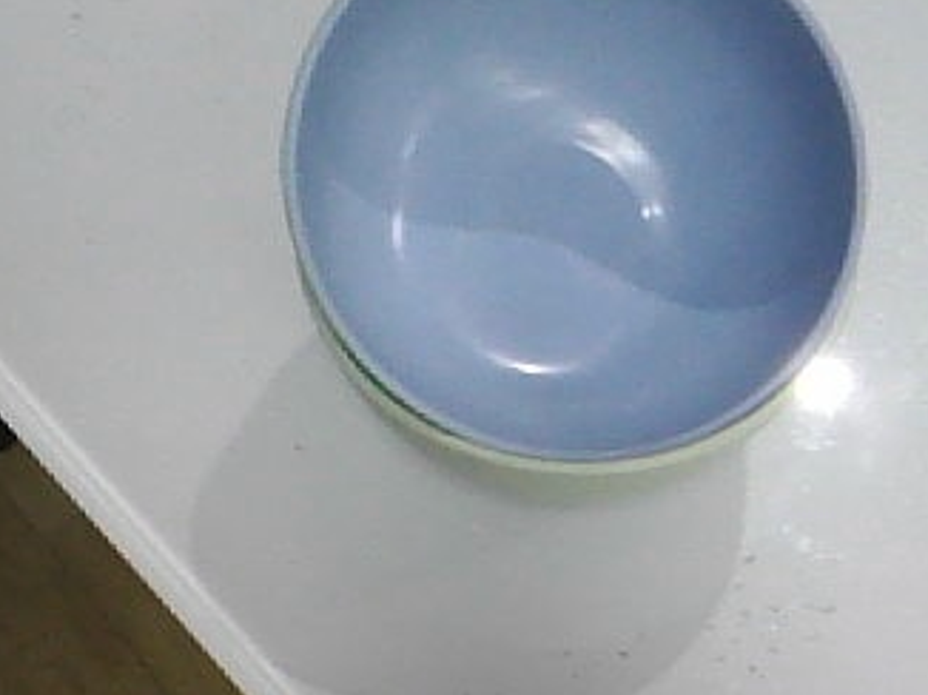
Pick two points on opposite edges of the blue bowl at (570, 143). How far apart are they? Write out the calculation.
Physical span ≈ 13.3 cm
Edges: (286, 176), (855, 176)
Span in the image = 855 - 286 = 569 px
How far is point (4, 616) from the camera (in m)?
1.182
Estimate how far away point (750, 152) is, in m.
0.359
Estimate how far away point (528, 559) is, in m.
0.366
